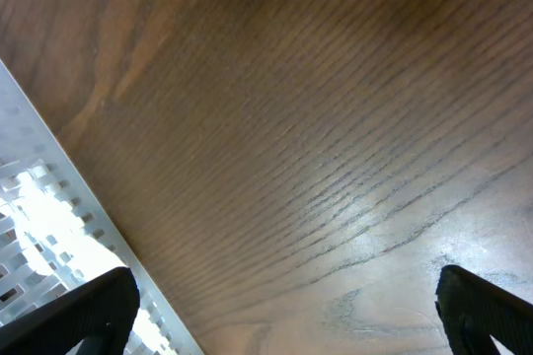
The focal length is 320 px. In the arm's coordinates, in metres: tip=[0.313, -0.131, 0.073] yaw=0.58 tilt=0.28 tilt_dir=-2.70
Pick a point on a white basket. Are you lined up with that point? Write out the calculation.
White basket: at (45, 241)
Going straight down, the gripper lands at: (326, 182)
Offset right in the picture: about -0.167 m
Offset up in the picture: about -0.045 m
Picture right, in the arm's axes = (cos(yaw), sin(yaw)) = (cos(0.58), sin(0.58)) = (0.836, 0.548)
Picture up, in the arm's axes = (-sin(yaw), cos(yaw)) = (-0.548, 0.836)
Move = offset right * picture right + offset up * picture up = -0.167 * (0.836, 0.548) + (-0.045) * (-0.548, 0.836) = (-0.115, -0.129) m
Goal = tip + move = (0.313, -0.131) + (-0.115, -0.129) = (0.198, -0.260) m
Length of the move = sqrt((-0.115)^2 + (-0.129)^2) = 0.173 m
Lined up (within 0.02 m)? 0.173 >= 0.02, so no
